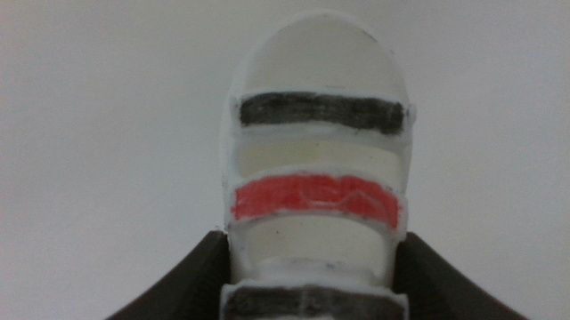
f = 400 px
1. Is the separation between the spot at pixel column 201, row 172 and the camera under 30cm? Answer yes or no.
Yes
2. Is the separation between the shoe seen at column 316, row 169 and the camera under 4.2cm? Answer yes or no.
No
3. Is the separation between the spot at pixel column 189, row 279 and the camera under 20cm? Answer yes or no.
Yes
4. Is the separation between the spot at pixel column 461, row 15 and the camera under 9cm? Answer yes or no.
No
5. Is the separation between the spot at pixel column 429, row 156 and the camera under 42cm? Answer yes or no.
Yes
